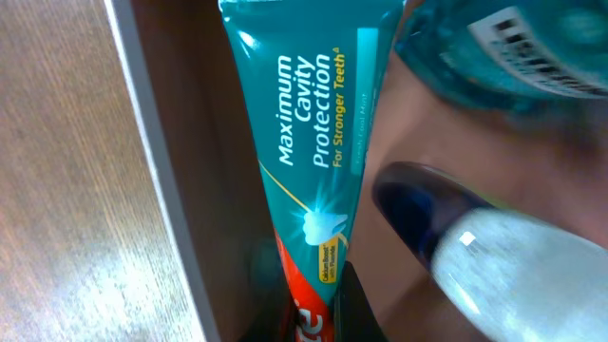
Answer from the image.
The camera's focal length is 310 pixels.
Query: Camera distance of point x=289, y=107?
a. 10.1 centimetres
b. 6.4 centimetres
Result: b
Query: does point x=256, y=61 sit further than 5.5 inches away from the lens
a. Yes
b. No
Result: b
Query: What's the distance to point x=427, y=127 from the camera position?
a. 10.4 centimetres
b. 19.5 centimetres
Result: b
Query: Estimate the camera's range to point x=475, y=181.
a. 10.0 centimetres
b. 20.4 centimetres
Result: b
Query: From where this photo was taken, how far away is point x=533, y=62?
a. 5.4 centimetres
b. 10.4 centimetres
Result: b
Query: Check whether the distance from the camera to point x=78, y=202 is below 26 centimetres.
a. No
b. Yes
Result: b
